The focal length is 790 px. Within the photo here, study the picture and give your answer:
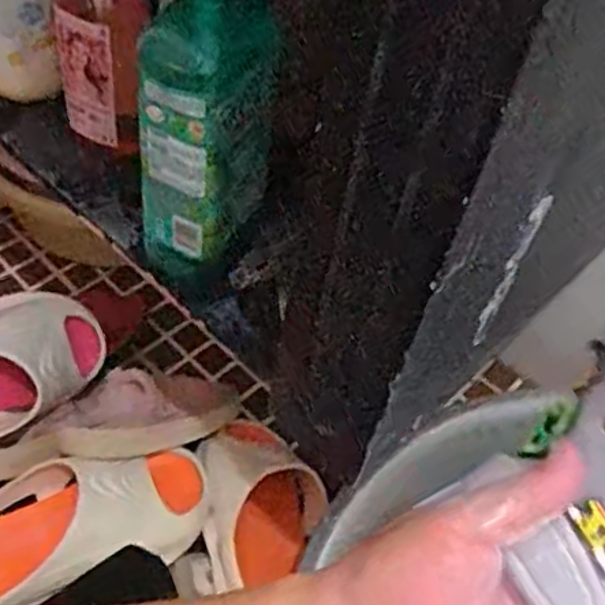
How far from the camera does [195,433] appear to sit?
83.1 cm

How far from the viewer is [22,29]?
26.12 inches

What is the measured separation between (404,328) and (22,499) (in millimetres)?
390

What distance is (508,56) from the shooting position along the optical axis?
55.4 cm

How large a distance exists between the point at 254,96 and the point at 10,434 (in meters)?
0.45

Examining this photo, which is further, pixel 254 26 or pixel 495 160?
pixel 495 160

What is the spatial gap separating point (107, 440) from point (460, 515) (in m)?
0.53

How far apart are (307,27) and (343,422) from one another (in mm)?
358

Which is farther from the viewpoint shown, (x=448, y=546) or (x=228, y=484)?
(x=228, y=484)

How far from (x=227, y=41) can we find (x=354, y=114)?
0.12 m

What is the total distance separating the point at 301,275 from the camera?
61.6cm

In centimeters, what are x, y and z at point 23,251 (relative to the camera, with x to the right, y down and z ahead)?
(-38.6, -7.0, 107.4)

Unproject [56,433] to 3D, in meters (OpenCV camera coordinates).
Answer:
(-0.236, 0.126, 0.751)

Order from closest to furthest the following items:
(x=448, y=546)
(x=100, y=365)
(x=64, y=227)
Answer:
1. (x=448, y=546)
2. (x=100, y=365)
3. (x=64, y=227)

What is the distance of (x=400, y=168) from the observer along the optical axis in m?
0.58

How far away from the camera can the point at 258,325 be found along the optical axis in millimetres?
636

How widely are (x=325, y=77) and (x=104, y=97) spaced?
235mm

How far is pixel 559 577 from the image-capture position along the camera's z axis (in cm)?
30.6

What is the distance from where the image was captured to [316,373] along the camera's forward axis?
67.3cm

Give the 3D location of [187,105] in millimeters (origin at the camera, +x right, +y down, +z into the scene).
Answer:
(-69, -118, 468)

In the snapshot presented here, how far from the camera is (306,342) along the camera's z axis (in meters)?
0.66

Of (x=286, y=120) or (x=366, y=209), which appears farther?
(x=366, y=209)

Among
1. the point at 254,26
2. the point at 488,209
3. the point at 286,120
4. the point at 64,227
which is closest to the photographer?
the point at 254,26
